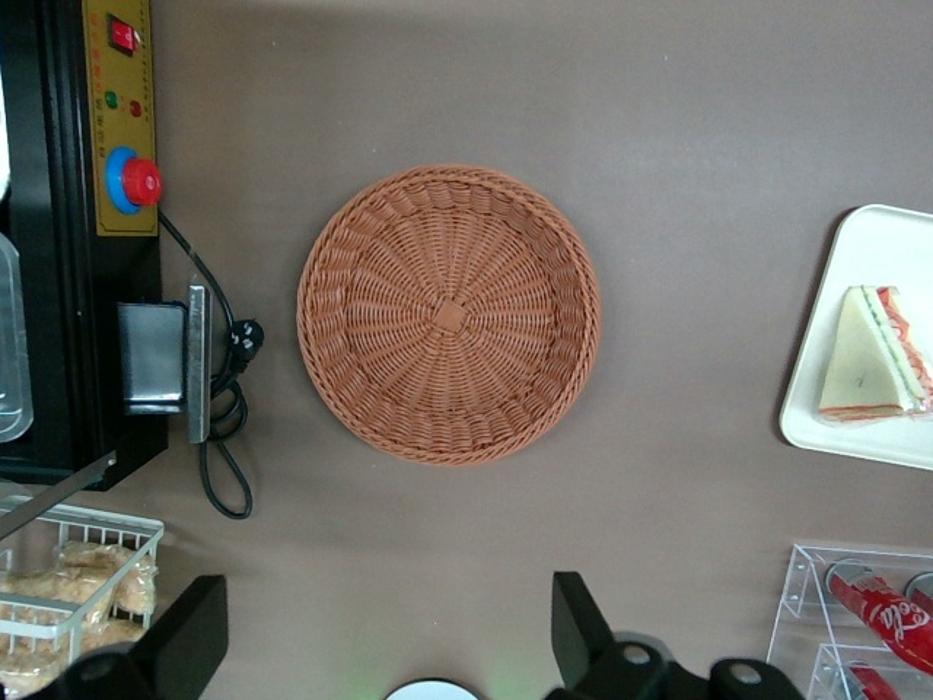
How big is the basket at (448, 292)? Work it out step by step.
Real size ≈ 29.1 cm
Edges: (298, 315), (599, 315)
Apparent size = 599 - 298 = 301 px
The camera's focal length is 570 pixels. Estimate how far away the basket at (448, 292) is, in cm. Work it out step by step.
Distance = focal length · real size / apparent size = 570 · 29.1 / 301 = 55.1 cm
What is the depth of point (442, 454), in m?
0.574
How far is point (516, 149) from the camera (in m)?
0.562
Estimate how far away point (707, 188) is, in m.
0.571
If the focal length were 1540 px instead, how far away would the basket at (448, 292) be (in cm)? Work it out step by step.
Distance = focal length · real size / apparent size = 1540 · 29.1 / 301 = 148.9 cm
